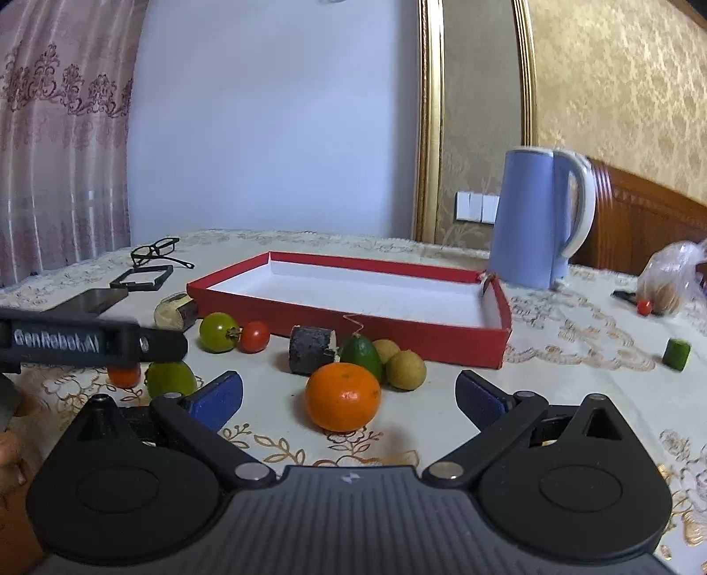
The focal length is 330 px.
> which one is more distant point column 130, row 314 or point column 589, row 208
point column 589, row 208
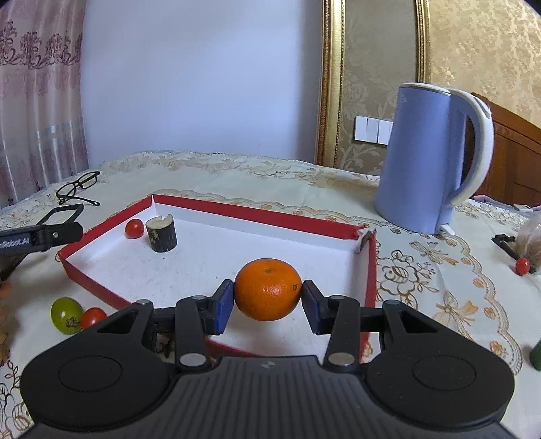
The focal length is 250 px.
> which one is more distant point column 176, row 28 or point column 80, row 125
point column 80, row 125
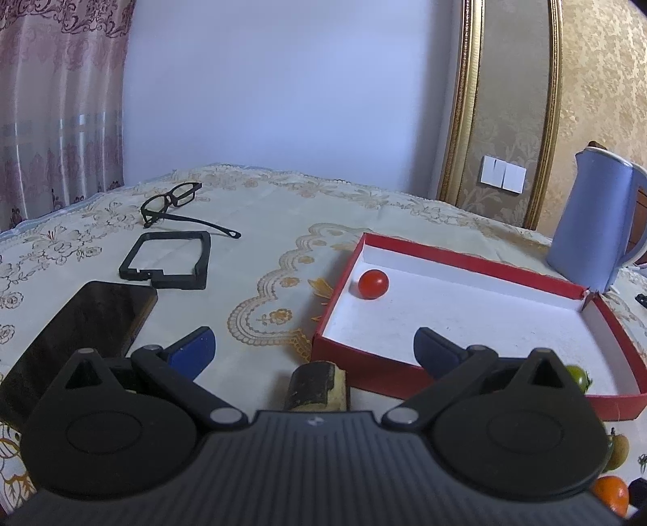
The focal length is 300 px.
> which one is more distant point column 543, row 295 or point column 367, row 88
point column 367, row 88
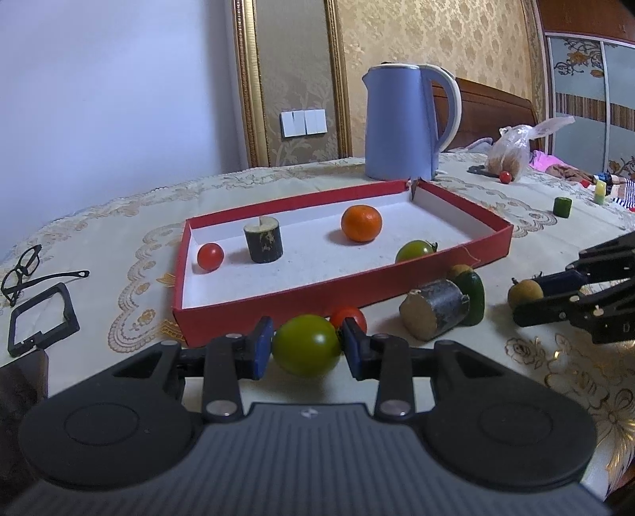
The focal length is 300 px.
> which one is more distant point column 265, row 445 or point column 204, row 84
point column 204, row 84
